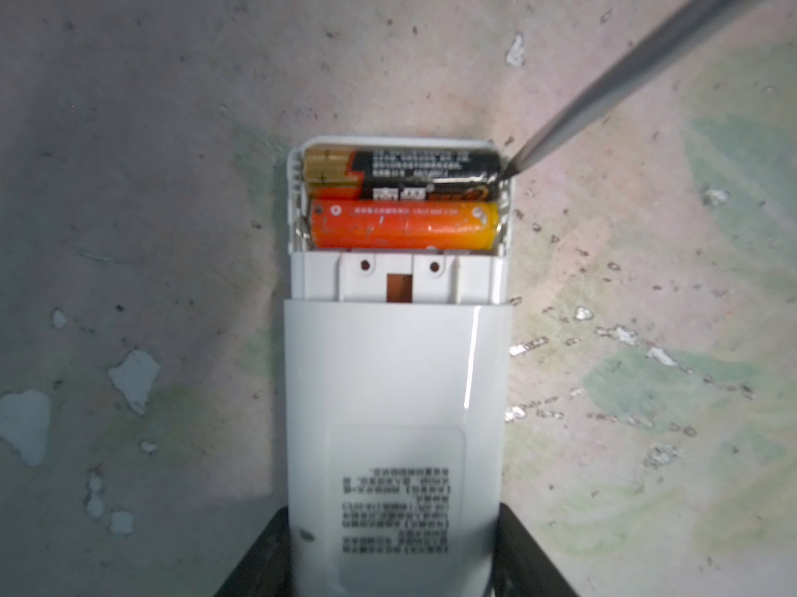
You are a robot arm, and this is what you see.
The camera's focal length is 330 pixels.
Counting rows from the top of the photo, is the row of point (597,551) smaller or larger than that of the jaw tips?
larger
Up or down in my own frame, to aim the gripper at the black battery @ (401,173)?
up
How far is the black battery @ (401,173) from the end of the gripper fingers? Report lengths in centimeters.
8.5
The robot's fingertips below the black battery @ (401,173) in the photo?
yes
